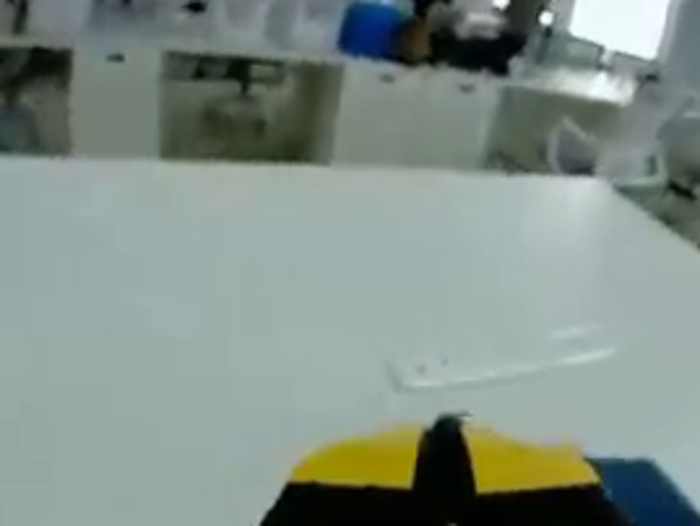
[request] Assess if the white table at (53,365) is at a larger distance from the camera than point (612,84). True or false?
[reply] False.
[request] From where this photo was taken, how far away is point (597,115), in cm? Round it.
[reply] 281 cm.
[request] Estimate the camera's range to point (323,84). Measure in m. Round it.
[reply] 2.56 m.
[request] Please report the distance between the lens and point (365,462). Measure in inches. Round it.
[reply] 4 in.
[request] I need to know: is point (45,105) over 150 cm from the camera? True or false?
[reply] True.
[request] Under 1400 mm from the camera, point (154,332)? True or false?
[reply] True.
